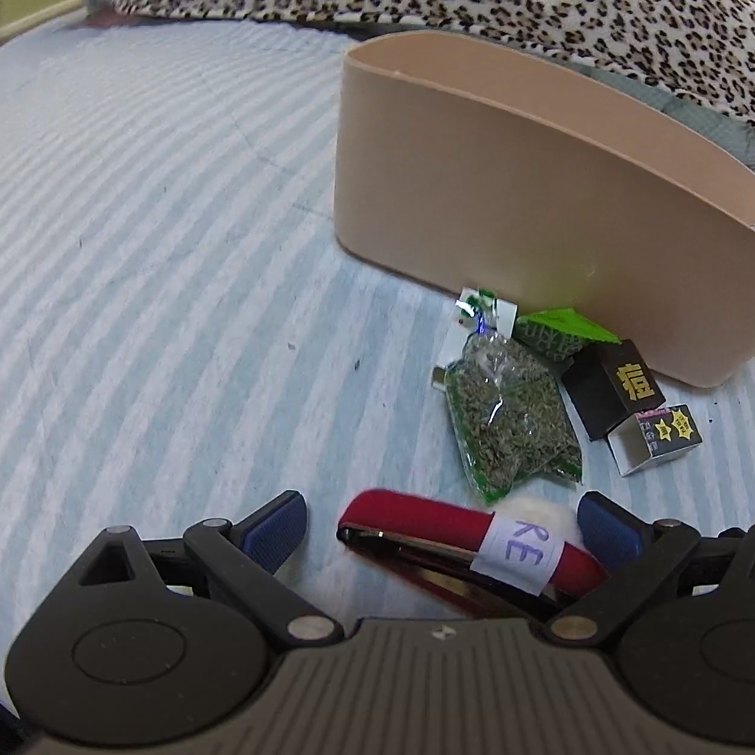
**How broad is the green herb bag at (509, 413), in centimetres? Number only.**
4.9

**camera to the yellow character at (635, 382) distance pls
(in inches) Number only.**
8.1

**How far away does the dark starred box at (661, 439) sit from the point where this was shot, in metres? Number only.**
0.200

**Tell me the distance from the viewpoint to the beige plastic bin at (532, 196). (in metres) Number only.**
0.184

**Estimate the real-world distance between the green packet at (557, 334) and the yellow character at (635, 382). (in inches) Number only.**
1.8

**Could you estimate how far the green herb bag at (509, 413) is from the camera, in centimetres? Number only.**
18.3

